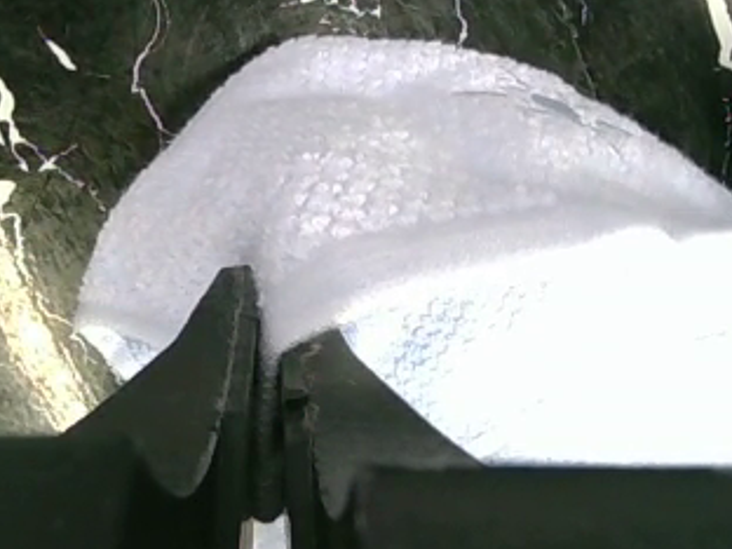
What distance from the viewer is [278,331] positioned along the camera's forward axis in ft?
0.38

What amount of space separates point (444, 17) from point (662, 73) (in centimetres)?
6.6

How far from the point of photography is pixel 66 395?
0.25m

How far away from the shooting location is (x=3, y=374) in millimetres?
243

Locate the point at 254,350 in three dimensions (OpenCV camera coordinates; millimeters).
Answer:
(-13, 9, 108)

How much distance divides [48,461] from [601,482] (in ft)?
0.07

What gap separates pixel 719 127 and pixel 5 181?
0.658 feet

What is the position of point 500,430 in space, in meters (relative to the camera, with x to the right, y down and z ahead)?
(0.035, 0.041, 0.251)

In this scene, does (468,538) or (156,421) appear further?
(156,421)

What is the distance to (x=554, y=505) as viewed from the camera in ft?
0.11

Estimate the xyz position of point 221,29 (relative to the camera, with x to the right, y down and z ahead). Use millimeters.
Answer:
(-38, -65, 235)

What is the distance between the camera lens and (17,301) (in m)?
0.24

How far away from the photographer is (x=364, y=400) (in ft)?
0.31

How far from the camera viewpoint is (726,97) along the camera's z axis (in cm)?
26.8

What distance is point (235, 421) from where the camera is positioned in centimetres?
8.8

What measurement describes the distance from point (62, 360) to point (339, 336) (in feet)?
0.50

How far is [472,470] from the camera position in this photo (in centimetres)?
3.5

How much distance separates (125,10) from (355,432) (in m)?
0.18

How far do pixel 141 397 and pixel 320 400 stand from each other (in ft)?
0.06

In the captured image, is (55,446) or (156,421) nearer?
(55,446)
